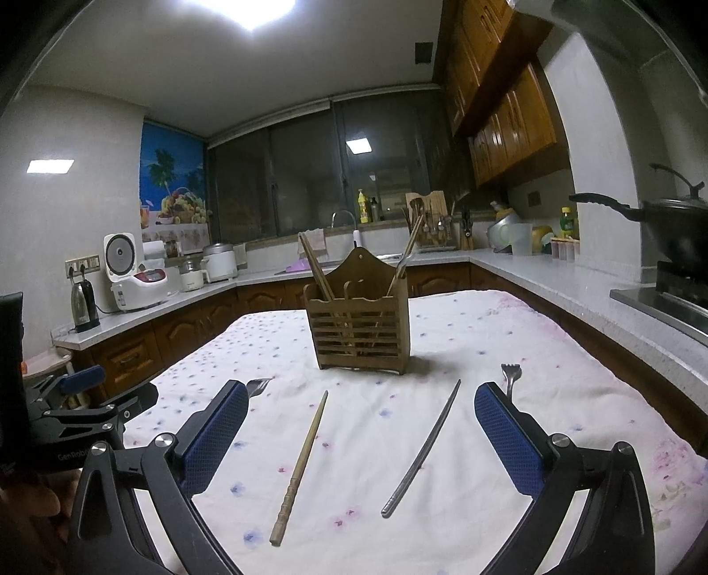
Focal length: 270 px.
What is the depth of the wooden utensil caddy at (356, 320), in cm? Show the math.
Actual size ≈ 18.8 cm
Opposite edges: (353, 250), (359, 368)
Size in the image = √((359 - 353)² + (368 - 250)²) = 118 px
Distance from the camera = focal length × actual size / size in the image = 270 × 18.8 / 118 = 43.0 cm
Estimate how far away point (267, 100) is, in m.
1.73
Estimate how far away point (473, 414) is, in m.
0.27
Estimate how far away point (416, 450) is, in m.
0.23
